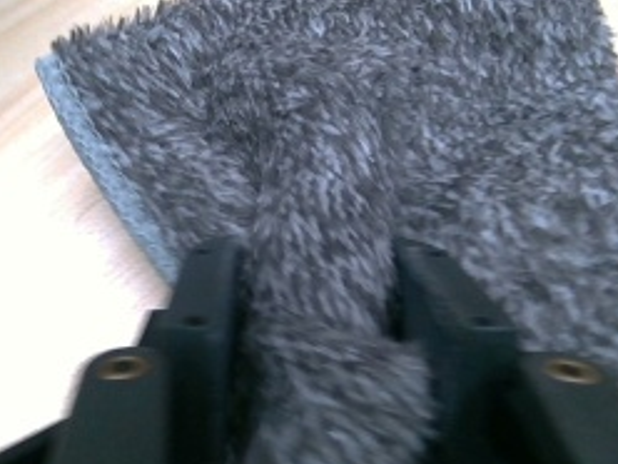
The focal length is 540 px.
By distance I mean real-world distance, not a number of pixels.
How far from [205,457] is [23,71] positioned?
5.23 inches

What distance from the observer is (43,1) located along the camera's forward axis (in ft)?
0.552

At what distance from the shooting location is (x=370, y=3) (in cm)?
14.9

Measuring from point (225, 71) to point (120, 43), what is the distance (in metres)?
0.027

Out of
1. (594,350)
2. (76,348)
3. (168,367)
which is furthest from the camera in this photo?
(76,348)

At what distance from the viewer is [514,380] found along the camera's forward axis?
7.0cm

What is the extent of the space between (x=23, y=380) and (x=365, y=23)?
120 mm

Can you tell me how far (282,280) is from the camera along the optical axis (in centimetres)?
9.5

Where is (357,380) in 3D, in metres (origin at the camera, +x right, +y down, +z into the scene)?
(0.007, 0.022, 0.081)

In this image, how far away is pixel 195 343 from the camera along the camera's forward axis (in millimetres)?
70

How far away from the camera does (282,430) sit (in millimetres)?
75

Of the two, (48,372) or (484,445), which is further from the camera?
(48,372)

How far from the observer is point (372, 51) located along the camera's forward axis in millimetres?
139

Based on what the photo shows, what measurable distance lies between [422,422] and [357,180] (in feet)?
0.159

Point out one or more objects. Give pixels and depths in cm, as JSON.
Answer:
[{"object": "cloth", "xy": [325, 268], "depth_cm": 9.7}]

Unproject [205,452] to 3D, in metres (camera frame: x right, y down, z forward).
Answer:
(-0.014, 0.030, 0.072)

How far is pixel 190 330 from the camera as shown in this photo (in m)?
0.070

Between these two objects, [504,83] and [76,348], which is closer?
[76,348]
